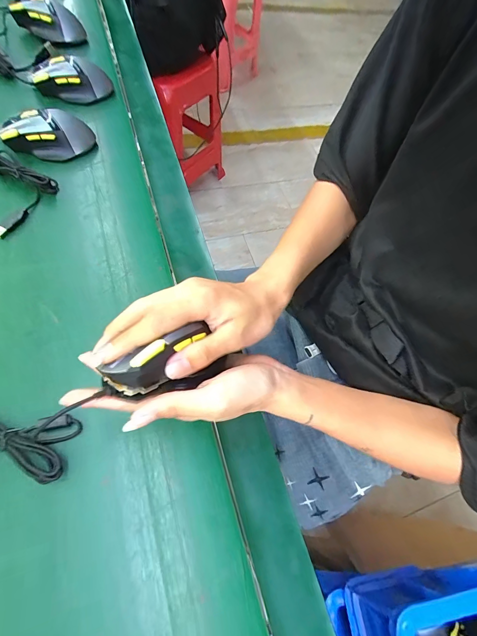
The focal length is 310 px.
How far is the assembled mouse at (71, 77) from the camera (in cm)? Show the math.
Edges: (32, 70), (113, 93)
Real size ~ 13.5 cm
Apparent size = sqrt((113 - 32)**2 + (93 - 70)**2) = 84 px
Depth = focal length * real size / apparent size = 310 * 13.5 / 84 = 49.8 cm
